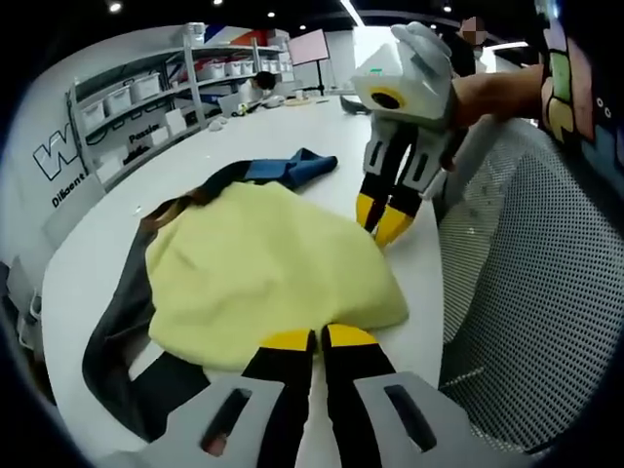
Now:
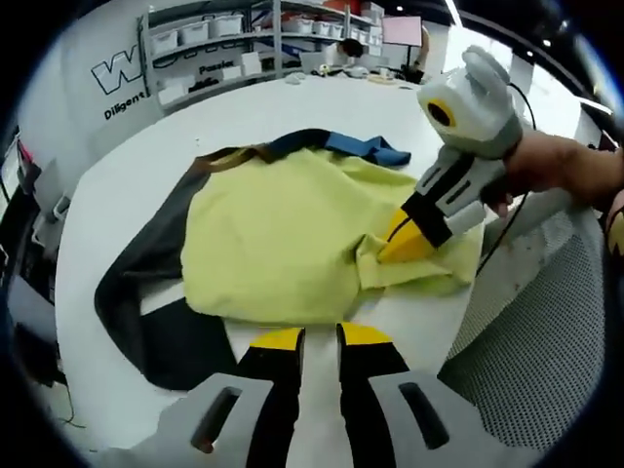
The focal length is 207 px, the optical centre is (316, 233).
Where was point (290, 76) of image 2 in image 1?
[212, 123]
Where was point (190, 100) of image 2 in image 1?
[127, 173]
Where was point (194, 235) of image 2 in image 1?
[154, 290]
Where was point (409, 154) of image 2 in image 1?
[334, 158]
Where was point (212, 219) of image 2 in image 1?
[167, 271]
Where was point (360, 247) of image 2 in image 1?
moved
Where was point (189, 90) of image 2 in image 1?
[124, 162]
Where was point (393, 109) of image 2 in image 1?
[313, 123]
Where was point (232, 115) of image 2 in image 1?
[166, 174]
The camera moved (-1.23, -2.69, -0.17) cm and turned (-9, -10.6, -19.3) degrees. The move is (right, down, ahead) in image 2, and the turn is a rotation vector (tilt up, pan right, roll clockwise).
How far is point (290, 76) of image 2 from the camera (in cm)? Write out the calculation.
Same point in image 1: (212, 123)
Lens distortion: too large to triangulate
Depth ~ 90.8 cm
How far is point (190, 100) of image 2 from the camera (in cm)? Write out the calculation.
Same point in image 1: (127, 173)
Lens distortion: too large to triangulate
Depth ~ 167.6 cm
